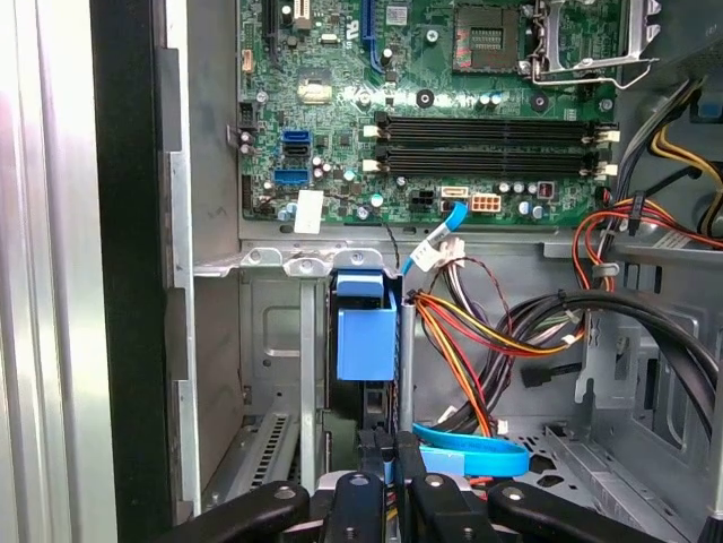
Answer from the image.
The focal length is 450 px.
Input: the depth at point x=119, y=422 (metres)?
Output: Looks like 0.15m.
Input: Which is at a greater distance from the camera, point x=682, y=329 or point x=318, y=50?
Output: Point x=318, y=50.
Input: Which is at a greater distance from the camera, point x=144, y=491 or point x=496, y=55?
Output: Looks like point x=496, y=55.
